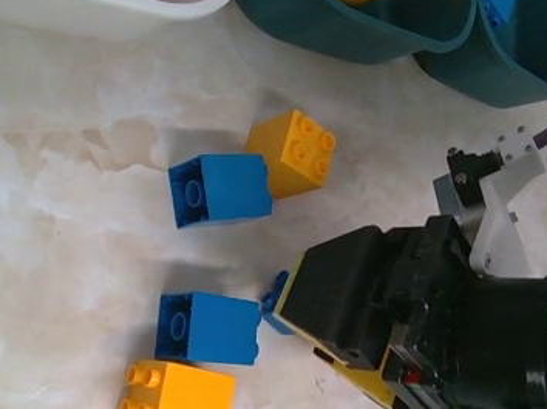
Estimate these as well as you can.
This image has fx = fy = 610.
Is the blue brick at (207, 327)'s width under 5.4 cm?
yes
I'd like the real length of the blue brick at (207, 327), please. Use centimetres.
Probably 4.8 cm.
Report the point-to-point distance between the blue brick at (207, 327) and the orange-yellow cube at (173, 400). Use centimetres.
Somewhere around 3.7 cm.
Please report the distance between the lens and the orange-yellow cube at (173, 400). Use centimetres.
Around 26.9 cm.
